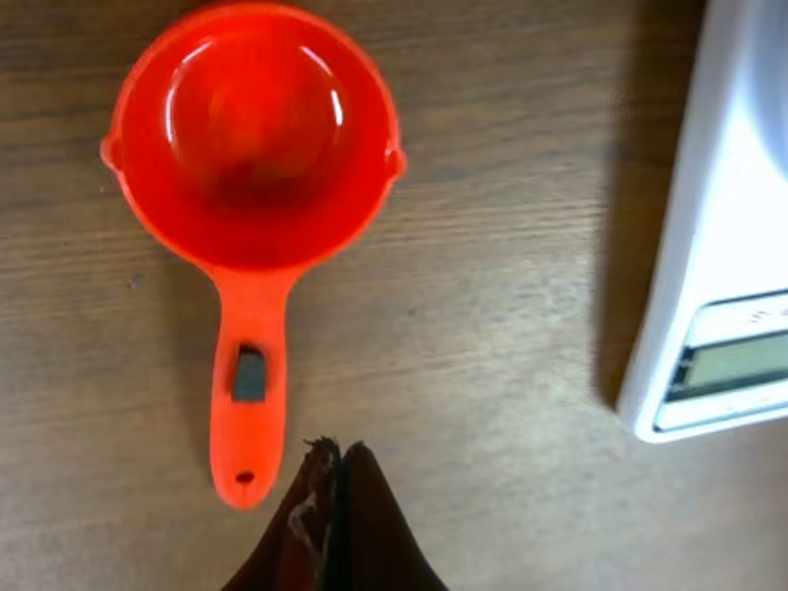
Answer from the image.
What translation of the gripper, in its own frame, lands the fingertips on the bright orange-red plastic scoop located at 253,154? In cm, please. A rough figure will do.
left 2, then up 4, then forward 7
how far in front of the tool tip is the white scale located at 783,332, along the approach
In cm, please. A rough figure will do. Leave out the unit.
9
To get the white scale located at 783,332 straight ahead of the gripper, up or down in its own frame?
down
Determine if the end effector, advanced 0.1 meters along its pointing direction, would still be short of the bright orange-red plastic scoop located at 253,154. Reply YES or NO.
NO
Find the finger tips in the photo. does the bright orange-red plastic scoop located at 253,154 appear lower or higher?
higher
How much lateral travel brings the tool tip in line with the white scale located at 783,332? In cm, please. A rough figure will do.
right 14
